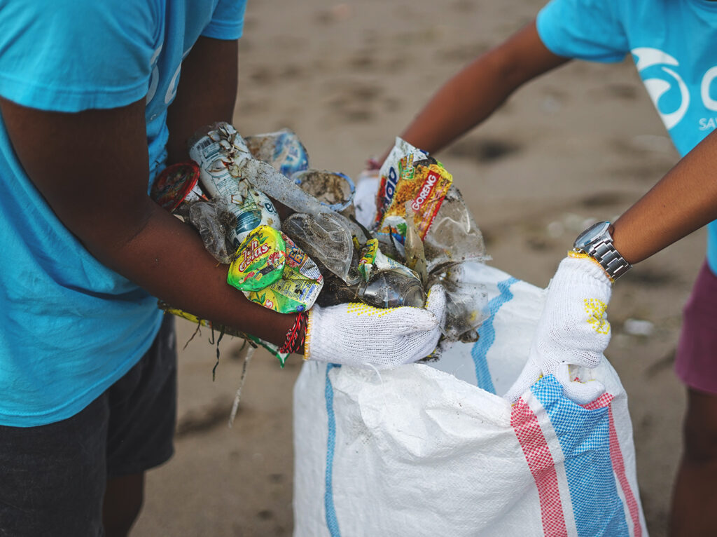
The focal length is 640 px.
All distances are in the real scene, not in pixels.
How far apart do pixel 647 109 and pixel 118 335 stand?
3699 millimetres

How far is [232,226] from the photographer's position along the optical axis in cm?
103

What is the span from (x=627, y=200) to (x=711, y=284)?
172cm

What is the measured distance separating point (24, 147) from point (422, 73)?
392cm

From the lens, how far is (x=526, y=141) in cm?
363

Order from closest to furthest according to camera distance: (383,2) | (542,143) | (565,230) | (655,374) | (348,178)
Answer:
(348,178)
(655,374)
(565,230)
(542,143)
(383,2)

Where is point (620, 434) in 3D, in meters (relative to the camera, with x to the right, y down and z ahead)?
(0.42, 0.27, 1.03)

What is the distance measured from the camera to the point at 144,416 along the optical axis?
4.41ft

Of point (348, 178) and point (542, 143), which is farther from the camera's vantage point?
point (542, 143)

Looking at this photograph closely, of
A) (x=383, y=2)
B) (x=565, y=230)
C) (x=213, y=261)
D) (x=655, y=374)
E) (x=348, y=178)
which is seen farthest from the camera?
(x=383, y=2)

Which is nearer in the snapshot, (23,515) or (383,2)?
(23,515)

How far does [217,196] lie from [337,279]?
0.81 ft

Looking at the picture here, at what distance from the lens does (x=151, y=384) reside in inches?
51.5

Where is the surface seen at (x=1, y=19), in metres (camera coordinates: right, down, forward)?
(-0.38, -0.27, 0.68)

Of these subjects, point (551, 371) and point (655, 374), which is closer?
point (551, 371)

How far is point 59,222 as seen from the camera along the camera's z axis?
2.98ft

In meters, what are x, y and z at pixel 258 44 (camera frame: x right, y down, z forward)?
(-0.78, -1.74, 4.96)

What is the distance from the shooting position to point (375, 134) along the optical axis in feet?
12.3

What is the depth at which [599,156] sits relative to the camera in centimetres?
345

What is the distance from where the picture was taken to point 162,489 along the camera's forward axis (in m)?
1.96

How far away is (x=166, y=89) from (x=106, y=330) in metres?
0.40

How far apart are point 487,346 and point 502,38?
4.08m

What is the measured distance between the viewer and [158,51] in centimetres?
85
